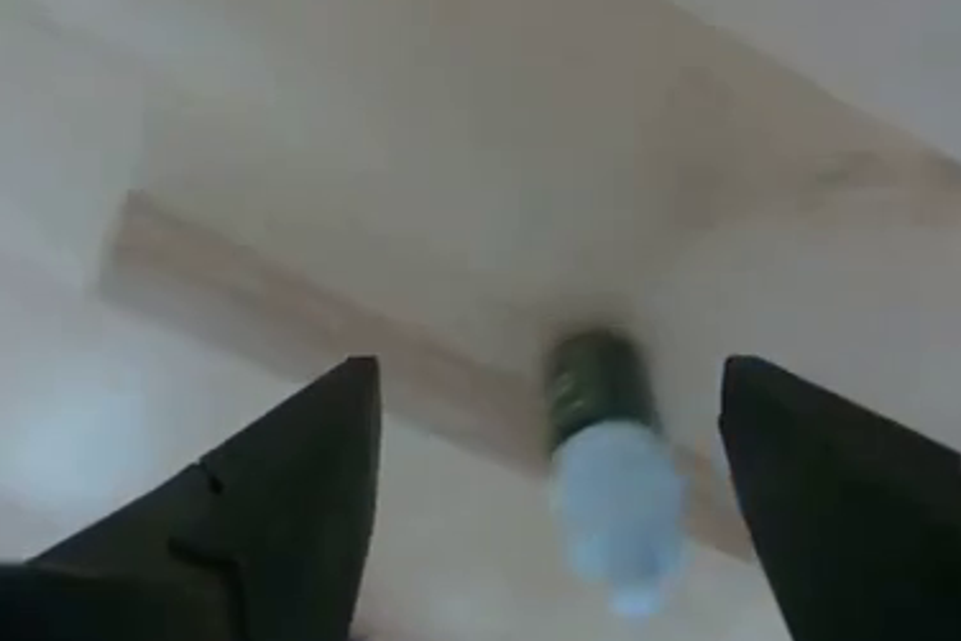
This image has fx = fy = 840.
| tip-to-single dark bottle at column 604, row 450 offset | right by 0.8 cm, down by 1.3 cm, forward by 0.5 cm |
